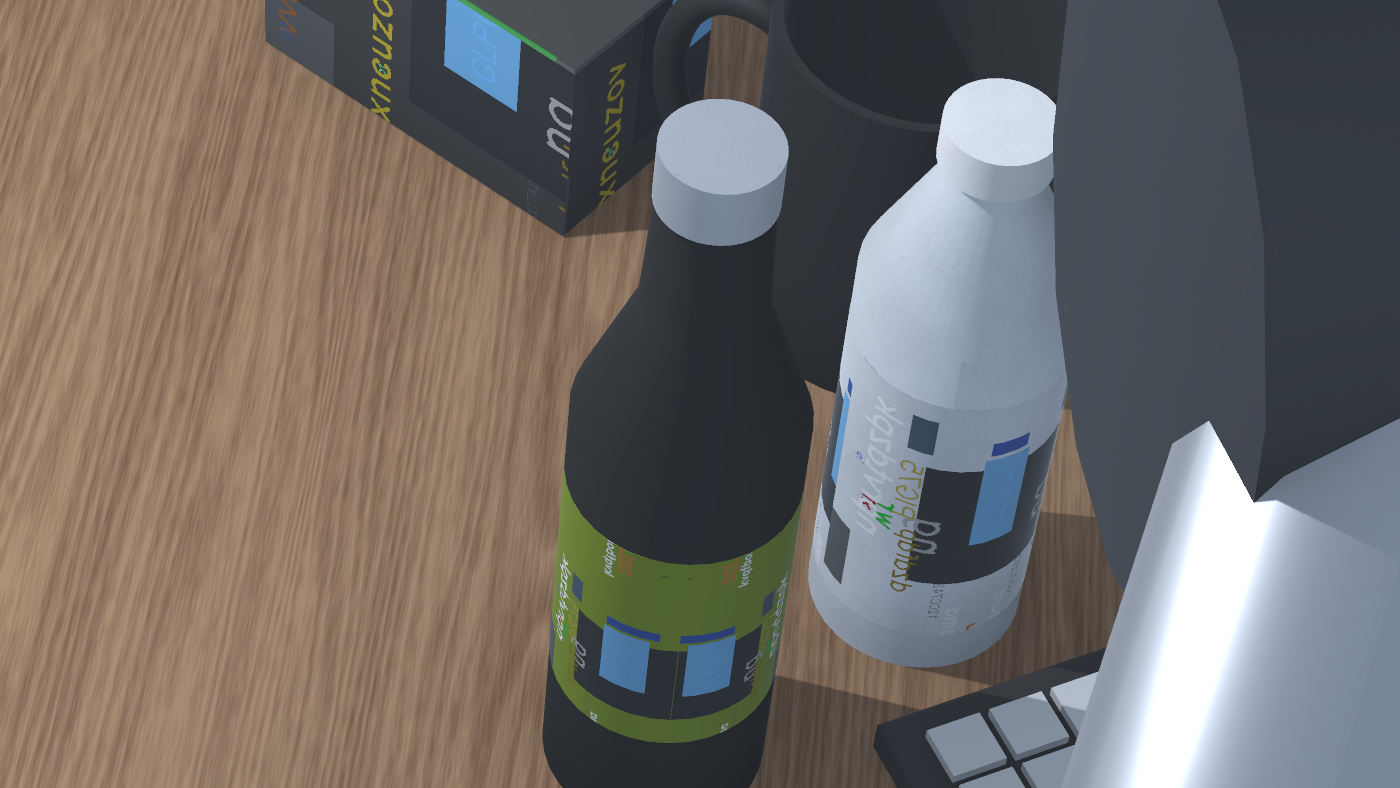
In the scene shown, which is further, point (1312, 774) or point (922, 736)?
point (922, 736)

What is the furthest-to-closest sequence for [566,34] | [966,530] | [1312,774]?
[566,34]
[966,530]
[1312,774]

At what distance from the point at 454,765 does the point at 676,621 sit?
0.11m

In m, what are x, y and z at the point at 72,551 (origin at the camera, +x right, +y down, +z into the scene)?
(-0.174, 0.044, 1.104)

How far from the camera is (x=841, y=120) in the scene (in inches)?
42.64

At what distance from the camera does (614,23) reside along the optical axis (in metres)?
1.16

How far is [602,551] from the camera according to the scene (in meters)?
0.98

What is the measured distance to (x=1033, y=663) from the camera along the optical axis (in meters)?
1.10

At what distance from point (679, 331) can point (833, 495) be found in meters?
0.16

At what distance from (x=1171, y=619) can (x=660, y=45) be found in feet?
2.23

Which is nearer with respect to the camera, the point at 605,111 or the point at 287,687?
the point at 287,687

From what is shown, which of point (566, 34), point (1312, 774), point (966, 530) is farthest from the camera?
point (566, 34)

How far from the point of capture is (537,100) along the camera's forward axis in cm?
116.1

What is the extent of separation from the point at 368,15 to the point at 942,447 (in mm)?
262

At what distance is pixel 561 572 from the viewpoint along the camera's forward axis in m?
1.01

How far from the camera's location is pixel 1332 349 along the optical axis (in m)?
0.48

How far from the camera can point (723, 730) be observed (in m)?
1.03

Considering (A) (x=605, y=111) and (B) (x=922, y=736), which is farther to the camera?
(A) (x=605, y=111)

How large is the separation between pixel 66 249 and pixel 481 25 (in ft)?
0.46

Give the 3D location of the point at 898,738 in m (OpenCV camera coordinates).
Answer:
(0.053, 0.092, 1.068)

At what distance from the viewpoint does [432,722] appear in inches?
42.38

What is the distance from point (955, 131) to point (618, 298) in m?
0.23

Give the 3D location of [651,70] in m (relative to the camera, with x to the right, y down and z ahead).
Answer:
(-0.014, -0.096, 1.181)
